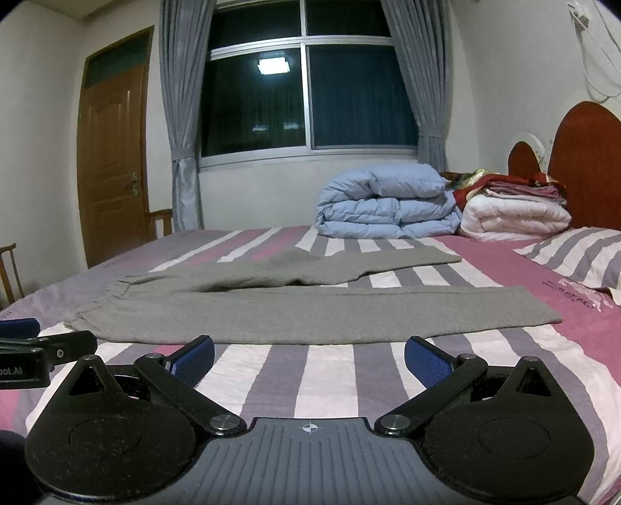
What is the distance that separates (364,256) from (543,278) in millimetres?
455

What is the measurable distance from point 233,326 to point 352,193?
2.450ft

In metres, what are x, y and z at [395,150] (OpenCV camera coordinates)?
(0.578, -0.809, 1.813)

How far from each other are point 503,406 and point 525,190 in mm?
1158

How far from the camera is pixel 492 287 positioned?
1.522 feet

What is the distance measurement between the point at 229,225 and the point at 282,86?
1.072 metres

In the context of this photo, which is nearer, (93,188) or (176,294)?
(176,294)

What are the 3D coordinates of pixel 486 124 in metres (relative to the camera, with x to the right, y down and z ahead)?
(1.179, -0.968, 1.514)

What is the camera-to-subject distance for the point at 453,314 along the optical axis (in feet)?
1.272

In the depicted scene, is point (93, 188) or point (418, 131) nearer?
point (418, 131)

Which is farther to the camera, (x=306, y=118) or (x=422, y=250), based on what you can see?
(x=306, y=118)

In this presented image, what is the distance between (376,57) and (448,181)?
55.42 inches

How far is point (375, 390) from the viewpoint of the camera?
0.254m

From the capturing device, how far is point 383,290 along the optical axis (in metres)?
0.499

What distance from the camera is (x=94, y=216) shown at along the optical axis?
196.4 centimetres

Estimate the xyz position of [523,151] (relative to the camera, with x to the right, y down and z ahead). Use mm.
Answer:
(1093, -603, 1100)

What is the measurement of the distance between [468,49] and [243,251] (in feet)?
6.991

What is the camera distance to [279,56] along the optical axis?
1.690 meters

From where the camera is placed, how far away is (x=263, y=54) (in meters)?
1.687

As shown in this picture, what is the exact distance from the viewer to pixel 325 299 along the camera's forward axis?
1.572ft

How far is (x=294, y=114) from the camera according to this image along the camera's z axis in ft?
5.929

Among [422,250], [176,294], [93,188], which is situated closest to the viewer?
[176,294]

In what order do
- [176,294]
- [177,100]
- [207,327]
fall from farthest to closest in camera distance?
[177,100]
[176,294]
[207,327]
